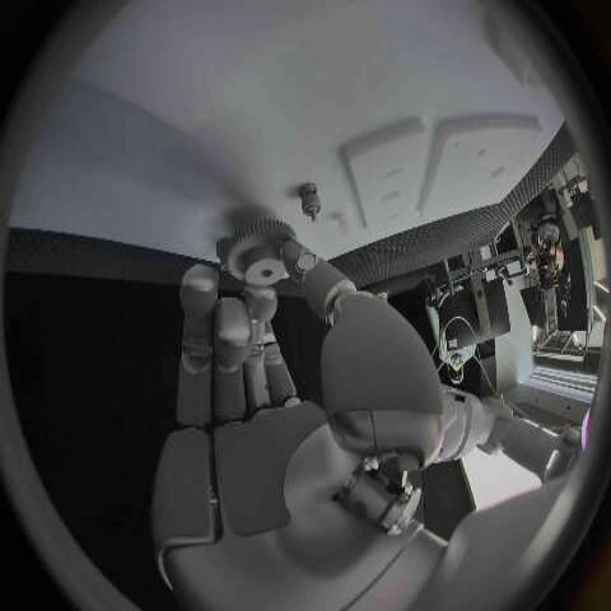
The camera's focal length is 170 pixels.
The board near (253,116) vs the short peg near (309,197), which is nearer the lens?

the board

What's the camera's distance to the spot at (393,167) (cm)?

9.1 centimetres

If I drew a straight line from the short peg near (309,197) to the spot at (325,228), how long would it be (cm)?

6.7 centimetres

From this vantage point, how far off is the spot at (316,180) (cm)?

10.6 centimetres

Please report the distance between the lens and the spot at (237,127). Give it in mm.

60 millimetres

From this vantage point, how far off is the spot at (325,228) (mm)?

171 millimetres

